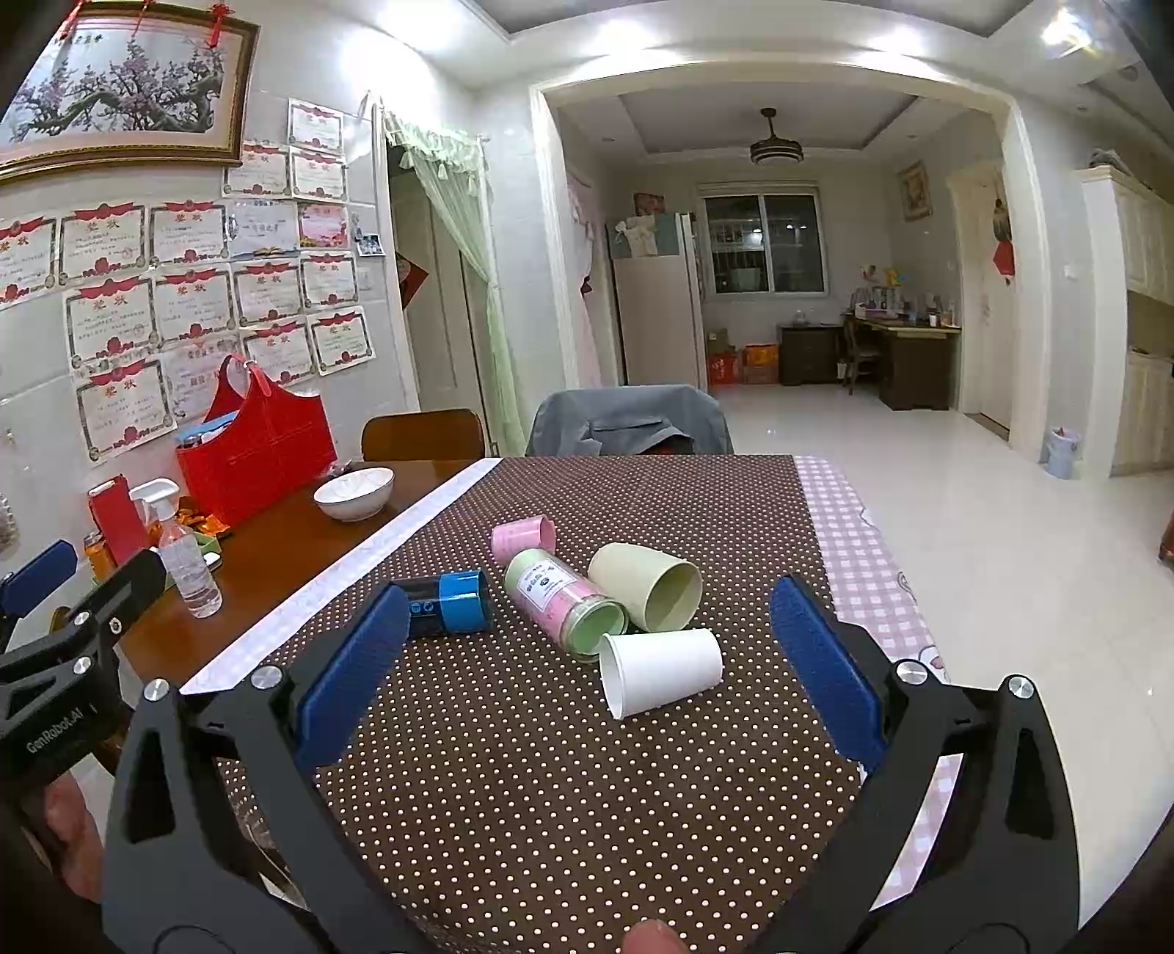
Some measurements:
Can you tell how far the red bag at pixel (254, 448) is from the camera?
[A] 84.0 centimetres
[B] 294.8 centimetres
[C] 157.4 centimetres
[A]
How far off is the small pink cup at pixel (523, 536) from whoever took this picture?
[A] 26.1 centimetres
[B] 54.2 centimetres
[B]
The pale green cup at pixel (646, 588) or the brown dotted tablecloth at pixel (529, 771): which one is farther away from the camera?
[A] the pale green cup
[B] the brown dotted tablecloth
[A]
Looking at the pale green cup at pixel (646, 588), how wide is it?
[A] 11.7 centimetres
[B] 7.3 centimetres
[B]
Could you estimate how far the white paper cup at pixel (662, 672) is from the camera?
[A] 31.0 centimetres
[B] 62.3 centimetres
[A]
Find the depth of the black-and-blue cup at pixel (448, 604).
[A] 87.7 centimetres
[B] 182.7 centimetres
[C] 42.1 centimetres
[C]
